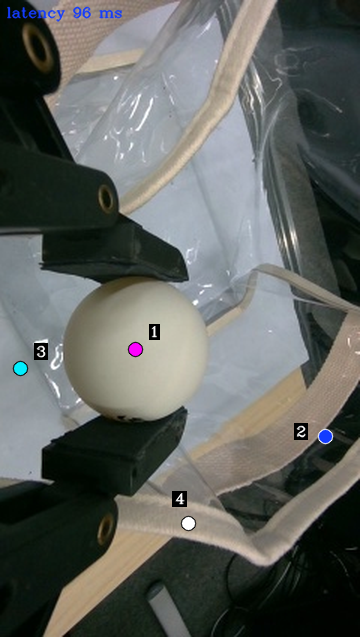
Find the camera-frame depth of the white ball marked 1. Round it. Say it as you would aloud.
Three inches.

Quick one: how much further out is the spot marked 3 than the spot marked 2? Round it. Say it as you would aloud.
Two inches.

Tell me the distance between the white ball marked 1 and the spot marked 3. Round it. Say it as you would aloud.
Eight inches.

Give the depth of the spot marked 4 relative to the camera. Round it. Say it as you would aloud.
Four inches.

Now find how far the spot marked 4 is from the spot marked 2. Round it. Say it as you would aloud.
Five inches.

